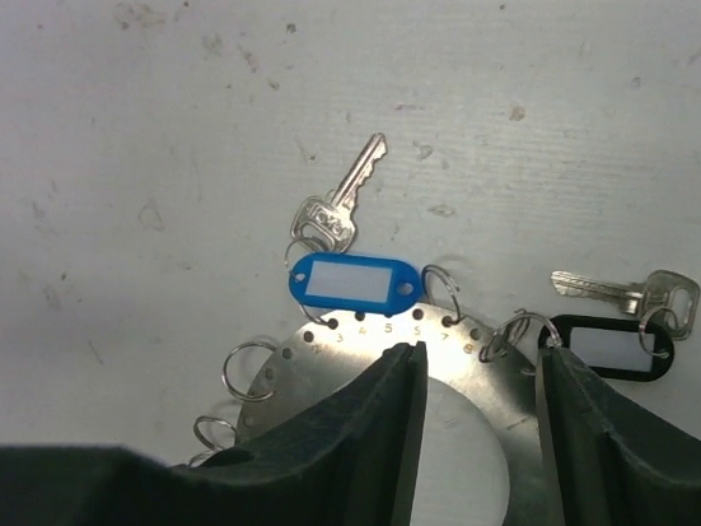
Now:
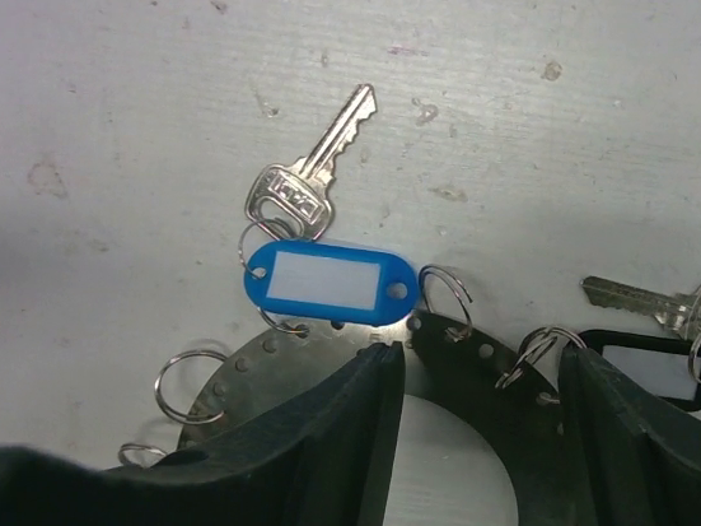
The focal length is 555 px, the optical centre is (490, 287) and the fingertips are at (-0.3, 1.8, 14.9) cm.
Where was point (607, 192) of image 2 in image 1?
[567, 204]
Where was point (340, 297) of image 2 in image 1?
[360, 293]
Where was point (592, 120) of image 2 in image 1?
[550, 149]
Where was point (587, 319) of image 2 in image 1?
[556, 306]
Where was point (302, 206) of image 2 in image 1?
[333, 227]
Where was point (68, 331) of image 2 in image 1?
[160, 332]
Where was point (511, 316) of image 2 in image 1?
[495, 306]
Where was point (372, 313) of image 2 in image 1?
[384, 305]
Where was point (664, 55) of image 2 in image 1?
[604, 96]
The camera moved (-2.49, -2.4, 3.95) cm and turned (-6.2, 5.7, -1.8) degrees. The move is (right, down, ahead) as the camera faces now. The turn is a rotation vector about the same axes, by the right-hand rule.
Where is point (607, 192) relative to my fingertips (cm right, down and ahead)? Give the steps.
Match in image 1: (567, 204)
Lens distortion: small
Corrected for the turn = (567, 204) rotated by (6.2, -5.7, 1.8) degrees = (516, 144)
Disparity in x = 516 − 607 = -91 px
Pixels from centre = 516 − 490 = 26 px
Depth = (focal length × move right − pixels from centre × move ahead) / disparity = (555 × (-2.49) − 26 × 3.95) / (-91) = (-1381.95 − 102.7) / (-91) = -1484.65 / (-91) = 16.3 cm
Right of the camera = (x − centre x) × depth / focal length = (607 − 490) × 16.3 / 555 = 3.4 cm
Down from the camera = (y − centre y) × depth / focal length = (192 − 287) × 16.3 / 555 = -2.8 cm
From the fingertips = (right, down, depth) − fingertips = (3.4, -2.8, 16.3) − (-0.3, 1.8, 14.9) = (3.7, -4.6, 1.4) cm
If I closed now, would that point be between the fingertips? no
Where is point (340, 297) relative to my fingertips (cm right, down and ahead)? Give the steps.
Match in image 1: (360, 293)
Lens distortion: small
Corrected for the turn = (360, 293) rotated by (6.2, -5.7, 1.8) degrees = (300, 227)
Disparity in y = 227 − 297 = -70 px
Pixels from centre = 227 − 287 = -60 px
Depth = (focal length × move down − pixels from centre × move ahead) / disparity = (555 × (-2.4) − (-60) × 3.95) / (-70) = (-1332 − (-237)) / (-70) = -1095 / (-70) = 15.6 cm
Right of the camera = (x − centre x) × depth / focal length = (340 − 490) × 15.6 / 555 = -4.2 cm
Down from the camera = (y − centre y) × depth / focal length = (297 − 287) × 15.6 / 555 = 0.3 cm
From the fingertips = (right, down, depth) − fingertips = (-4.2, 0.3, 15.6) − (-0.3, 1.8, 14.9) = (-3.9, -1.5, 0.7) cm
If I closed now, would that point be between the fingertips? no
